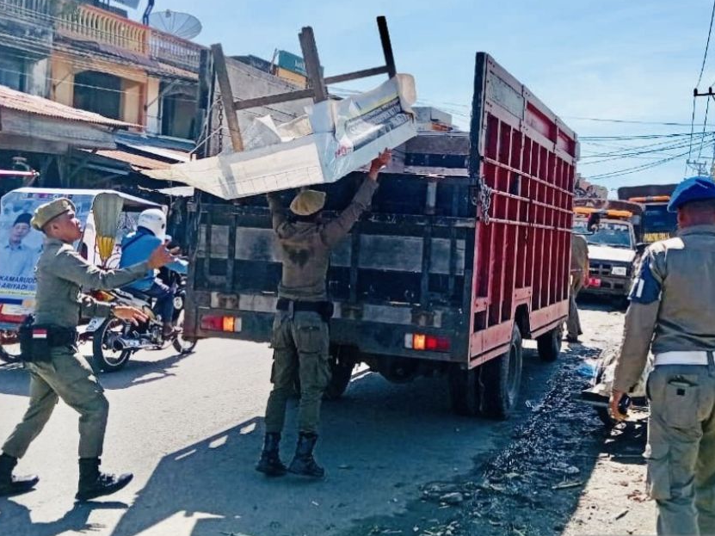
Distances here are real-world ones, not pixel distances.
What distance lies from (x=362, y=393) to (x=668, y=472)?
16.5 feet

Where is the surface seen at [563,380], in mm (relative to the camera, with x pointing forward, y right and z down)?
(9480, 2452, 1339)

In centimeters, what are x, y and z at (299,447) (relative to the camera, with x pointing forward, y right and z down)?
(551, -39, 122)

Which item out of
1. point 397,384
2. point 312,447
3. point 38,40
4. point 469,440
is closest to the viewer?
point 312,447

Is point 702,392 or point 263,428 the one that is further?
point 263,428

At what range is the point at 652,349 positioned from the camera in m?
3.77

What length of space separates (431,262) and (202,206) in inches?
77.2

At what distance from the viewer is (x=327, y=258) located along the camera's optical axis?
5591mm

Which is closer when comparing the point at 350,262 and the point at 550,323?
the point at 350,262

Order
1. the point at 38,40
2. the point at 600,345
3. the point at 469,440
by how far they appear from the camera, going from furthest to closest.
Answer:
the point at 38,40
the point at 600,345
the point at 469,440

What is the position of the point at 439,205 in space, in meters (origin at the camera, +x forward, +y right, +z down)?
(6.08, 0.61, -0.47)

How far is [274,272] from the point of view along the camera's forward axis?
6470 mm

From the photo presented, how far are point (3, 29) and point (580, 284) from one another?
15.1 metres

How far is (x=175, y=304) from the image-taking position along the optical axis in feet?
33.5

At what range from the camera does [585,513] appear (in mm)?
4995

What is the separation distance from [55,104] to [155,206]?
918 centimetres

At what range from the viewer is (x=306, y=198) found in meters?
5.55

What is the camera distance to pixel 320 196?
220 inches

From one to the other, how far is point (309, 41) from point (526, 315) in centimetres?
357

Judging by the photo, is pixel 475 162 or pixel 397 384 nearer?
pixel 475 162

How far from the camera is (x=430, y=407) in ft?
25.6

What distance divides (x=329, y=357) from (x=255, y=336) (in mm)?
854

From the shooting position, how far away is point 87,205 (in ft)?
31.8
